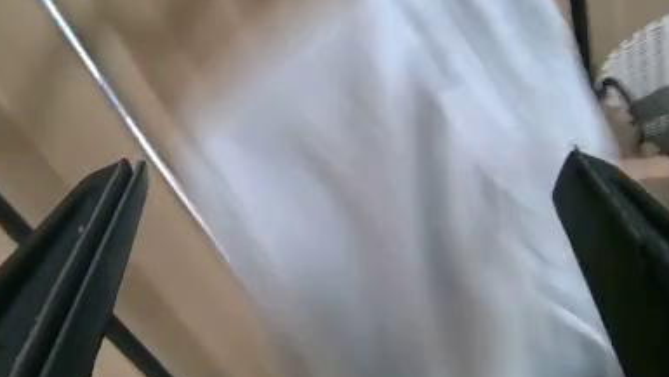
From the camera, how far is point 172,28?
69.1 cm
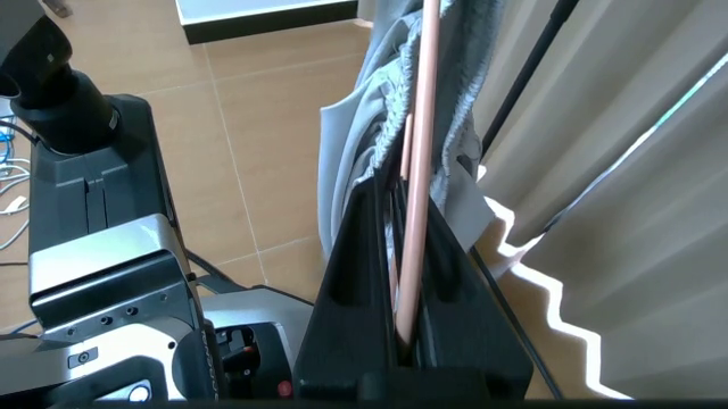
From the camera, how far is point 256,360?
75.8 cm
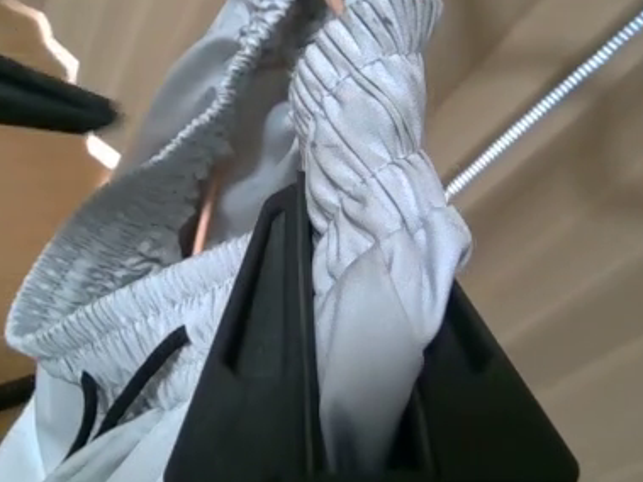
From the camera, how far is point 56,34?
118.4 cm
